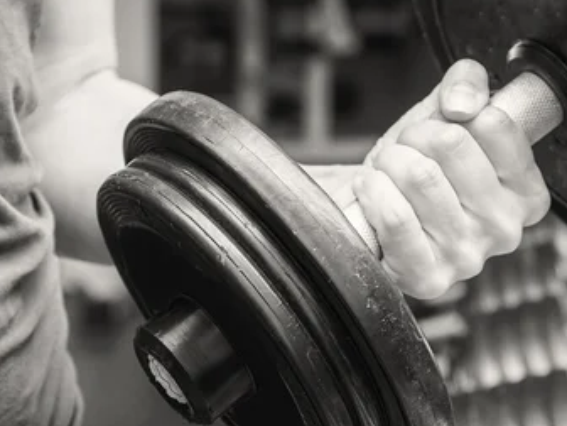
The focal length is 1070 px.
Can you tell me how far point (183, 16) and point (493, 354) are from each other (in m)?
4.23

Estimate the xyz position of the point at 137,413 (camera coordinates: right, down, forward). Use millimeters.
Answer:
(-388, 533, 2868)

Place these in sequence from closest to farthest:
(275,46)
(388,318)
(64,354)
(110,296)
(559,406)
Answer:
(388,318), (64,354), (559,406), (110,296), (275,46)

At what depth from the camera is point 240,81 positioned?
487 cm

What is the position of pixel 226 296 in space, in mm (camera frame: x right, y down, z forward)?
(-32, 47, 604)

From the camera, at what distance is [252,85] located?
458 centimetres

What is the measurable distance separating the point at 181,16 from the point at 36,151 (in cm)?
483

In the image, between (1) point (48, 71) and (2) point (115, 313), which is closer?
(1) point (48, 71)

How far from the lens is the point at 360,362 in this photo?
561 mm

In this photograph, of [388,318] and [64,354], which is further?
[64,354]

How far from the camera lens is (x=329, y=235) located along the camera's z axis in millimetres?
542

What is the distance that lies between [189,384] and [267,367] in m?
0.05

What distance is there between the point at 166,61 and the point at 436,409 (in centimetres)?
445

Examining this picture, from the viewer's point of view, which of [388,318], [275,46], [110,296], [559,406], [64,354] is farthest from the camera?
[275,46]

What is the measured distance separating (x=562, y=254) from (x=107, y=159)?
1304 millimetres

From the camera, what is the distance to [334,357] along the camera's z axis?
56cm

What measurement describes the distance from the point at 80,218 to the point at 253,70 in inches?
149

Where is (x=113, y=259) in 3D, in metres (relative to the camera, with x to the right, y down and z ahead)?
(-0.11, 0.03, 0.72)

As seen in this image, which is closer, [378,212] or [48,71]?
[378,212]

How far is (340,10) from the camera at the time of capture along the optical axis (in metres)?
4.81

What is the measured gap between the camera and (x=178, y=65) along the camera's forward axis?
490cm

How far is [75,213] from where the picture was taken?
0.81 meters

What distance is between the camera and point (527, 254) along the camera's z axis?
6.20 ft
